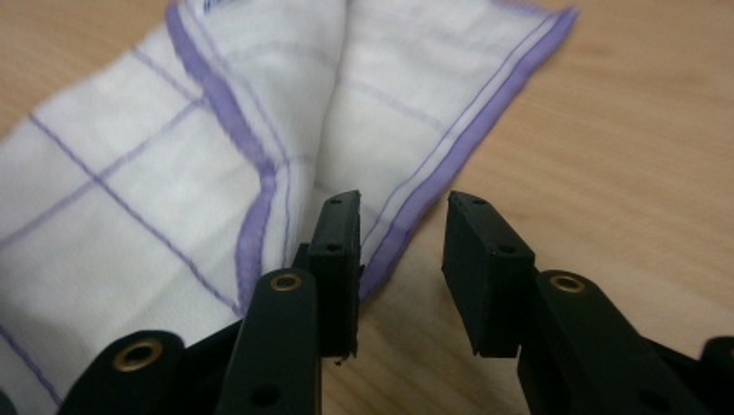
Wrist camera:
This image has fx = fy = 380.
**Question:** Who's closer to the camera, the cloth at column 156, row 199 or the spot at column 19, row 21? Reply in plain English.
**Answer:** Of the spot at column 19, row 21 and the cloth at column 156, row 199, the one nearer the lens is the cloth at column 156, row 199.

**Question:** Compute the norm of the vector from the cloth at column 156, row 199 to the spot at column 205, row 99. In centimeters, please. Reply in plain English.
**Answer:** The real-world distance between the cloth at column 156, row 199 and the spot at column 205, row 99 is approximately 4.9 centimetres.

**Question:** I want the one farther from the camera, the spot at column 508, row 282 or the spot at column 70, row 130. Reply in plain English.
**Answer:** Of the spot at column 508, row 282 and the spot at column 70, row 130, the one with the larger depth is the spot at column 70, row 130.

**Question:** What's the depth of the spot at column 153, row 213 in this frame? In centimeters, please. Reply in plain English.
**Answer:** The depth of the spot at column 153, row 213 is 13.3 centimetres.

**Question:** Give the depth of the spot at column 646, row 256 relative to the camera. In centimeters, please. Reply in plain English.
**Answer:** Along the camera's viewing axis, the spot at column 646, row 256 is 11.4 centimetres out.

